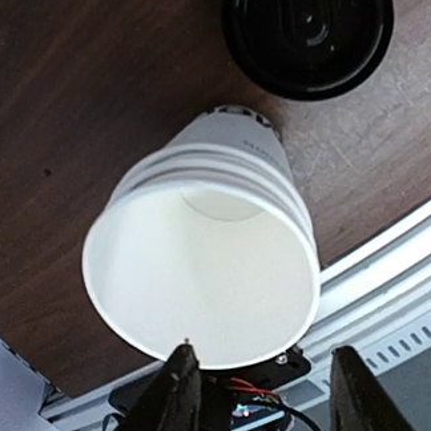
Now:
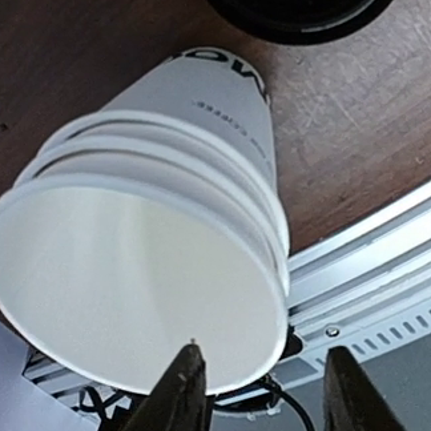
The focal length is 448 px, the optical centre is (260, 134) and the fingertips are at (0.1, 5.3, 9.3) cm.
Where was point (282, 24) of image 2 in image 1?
[293, 85]
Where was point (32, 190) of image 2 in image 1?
[132, 198]
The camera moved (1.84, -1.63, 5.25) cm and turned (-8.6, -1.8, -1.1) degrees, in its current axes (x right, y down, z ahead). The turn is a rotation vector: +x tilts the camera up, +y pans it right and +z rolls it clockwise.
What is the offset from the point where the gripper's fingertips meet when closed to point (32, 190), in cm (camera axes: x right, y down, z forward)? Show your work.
Match in image 1: (132, 198)
Lens distortion: too large to triangulate
Depth by eye ≈ 9.2 cm
Right of the camera ≈ -5.2 cm
Down from the camera ≈ 1.3 cm
From the fingertips = (right, down, depth) − fingertips = (-5.2, 1.3, 9.2) − (0.1, 5.3, 9.3) = (-5.3, -4.0, -0.1) cm
Between the fingers? no
